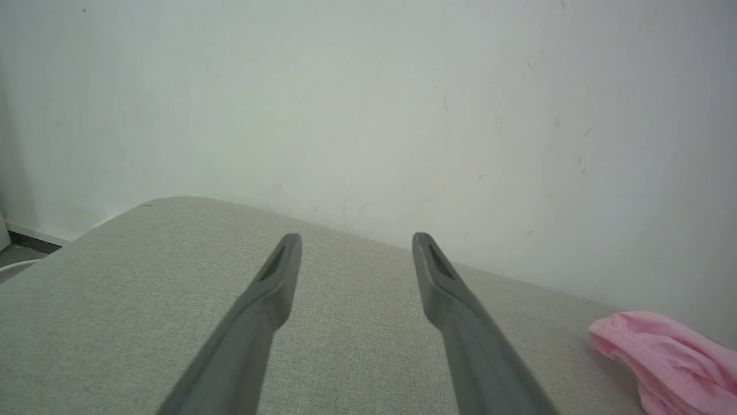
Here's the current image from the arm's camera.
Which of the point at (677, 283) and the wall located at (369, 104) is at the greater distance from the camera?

point at (677, 283)

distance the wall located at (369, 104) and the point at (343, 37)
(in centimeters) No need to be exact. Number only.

11

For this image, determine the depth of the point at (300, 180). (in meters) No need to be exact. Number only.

0.58

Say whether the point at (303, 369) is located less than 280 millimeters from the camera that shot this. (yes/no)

Yes

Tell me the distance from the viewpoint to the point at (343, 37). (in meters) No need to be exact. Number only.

0.47

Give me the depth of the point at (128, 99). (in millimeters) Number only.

528

